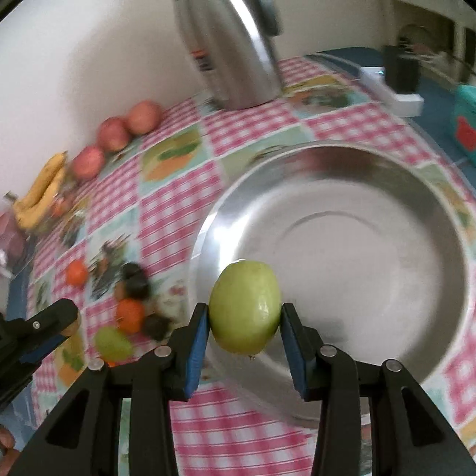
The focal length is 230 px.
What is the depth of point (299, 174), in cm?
20.1
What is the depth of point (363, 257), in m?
0.17
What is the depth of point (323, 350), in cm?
7.5
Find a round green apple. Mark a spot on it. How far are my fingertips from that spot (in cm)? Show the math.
Where the fingertips would meet: at (244, 313), depth ≈ 12.9 cm
Round green apple: at (244, 303), depth ≈ 10.7 cm
Ahead = object depth - fingertip depth = 10.7 - 12.9 = -2.2 cm
Right of the fingertips ≈ 0.0 cm
Down from the fingertips ≈ -1.1 cm
Distance = √(ahead² + right² + down²) = √((-2.2)² + 0.0² + (-1.1)²) = 2.5 cm
